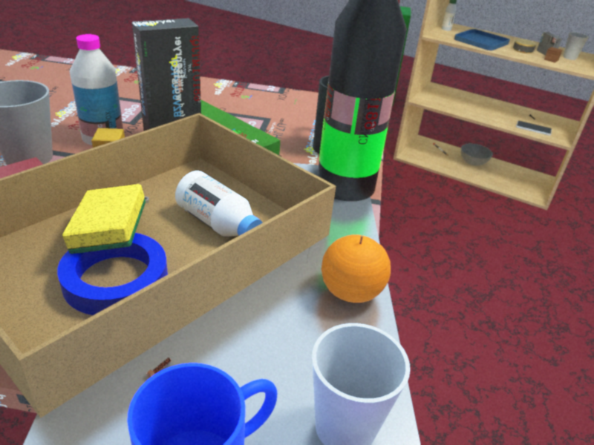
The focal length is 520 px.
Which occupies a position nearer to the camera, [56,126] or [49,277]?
[49,277]

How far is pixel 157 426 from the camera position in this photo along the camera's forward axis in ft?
1.339

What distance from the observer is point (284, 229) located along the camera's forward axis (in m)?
0.591

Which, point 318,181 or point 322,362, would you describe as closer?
point 322,362

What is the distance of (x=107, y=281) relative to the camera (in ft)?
1.880

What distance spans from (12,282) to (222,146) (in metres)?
0.327

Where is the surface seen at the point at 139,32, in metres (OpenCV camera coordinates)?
(-0.212, -0.257, 0.705)

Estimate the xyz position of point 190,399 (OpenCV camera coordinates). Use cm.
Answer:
(-8.4, 14.0, 41.2)

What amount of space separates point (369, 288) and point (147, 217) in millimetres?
306

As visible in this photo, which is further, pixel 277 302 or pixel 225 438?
pixel 277 302

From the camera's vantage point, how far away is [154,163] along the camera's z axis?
74.1cm

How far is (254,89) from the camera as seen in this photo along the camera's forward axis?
3.439 feet

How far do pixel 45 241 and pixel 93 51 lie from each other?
301 mm

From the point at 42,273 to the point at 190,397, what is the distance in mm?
269

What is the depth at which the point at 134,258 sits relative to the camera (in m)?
0.606

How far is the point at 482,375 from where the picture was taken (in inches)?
61.07

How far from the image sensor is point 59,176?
2.096 feet

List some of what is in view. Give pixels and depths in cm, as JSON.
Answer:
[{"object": "bottle", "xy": [215, 205], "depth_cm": 62.5}, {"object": "box", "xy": [167, 70], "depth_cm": 75.3}]
